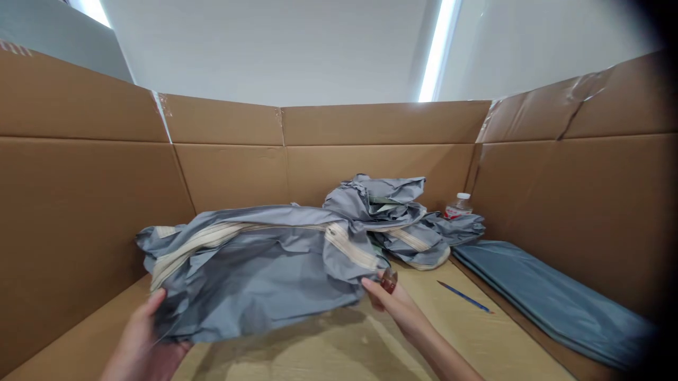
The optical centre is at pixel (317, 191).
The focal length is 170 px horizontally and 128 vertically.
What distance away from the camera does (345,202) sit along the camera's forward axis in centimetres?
48.4

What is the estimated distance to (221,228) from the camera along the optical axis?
0.667 ft

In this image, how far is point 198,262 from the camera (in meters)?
0.183

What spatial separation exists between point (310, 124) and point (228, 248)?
2.049ft

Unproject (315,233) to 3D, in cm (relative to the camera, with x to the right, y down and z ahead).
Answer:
(-0.4, 9.3, 27.7)

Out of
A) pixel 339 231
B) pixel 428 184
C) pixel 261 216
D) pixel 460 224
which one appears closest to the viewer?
pixel 261 216

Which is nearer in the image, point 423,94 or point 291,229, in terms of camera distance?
point 291,229

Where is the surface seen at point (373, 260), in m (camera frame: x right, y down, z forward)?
(0.097, 0.161, 0.294)

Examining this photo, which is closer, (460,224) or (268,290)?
(268,290)

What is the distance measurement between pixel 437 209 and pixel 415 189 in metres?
0.423

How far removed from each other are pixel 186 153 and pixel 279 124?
0.346m

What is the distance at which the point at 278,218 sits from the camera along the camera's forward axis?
0.243 metres

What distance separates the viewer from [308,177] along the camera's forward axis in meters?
0.739

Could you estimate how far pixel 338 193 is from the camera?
48.3cm

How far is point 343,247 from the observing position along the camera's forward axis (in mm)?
266

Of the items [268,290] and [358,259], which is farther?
[358,259]

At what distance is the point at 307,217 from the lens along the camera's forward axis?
0.259 m

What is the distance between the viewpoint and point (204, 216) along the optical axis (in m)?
0.201

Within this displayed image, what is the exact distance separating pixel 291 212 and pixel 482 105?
2.715 ft

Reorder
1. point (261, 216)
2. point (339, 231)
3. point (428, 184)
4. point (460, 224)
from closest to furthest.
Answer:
point (261, 216) → point (339, 231) → point (460, 224) → point (428, 184)

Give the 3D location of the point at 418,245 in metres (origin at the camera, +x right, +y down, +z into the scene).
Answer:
(0.273, 0.197, 0.456)

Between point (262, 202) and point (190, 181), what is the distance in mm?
284

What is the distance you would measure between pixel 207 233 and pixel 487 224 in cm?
83.8
